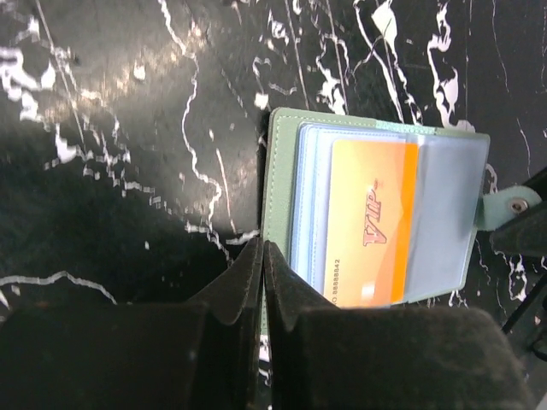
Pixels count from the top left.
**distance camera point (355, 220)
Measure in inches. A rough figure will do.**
6 inches.

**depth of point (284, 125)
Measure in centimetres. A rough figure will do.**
14 centimetres.

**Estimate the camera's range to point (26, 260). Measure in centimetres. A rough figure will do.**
11 centimetres.

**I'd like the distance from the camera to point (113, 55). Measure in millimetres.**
114 millimetres.

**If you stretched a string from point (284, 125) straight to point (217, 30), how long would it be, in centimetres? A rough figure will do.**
4 centimetres.

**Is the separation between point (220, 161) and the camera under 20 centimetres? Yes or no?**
Yes.

